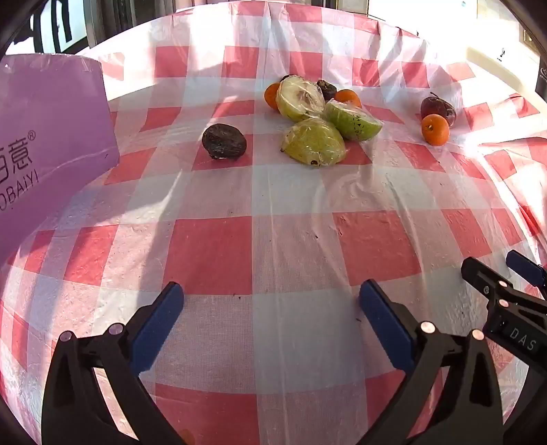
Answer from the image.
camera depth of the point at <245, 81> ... 27.5 centimeters
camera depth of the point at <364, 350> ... 8.9 centimeters
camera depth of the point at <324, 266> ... 12.0 centimeters
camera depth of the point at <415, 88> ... 26.6 centimeters
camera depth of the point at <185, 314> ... 10.2 centimeters
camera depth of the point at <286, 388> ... 8.0 centimeters
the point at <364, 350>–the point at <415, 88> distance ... 41.8 centimeters
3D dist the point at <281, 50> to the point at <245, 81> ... 7.7 centimeters
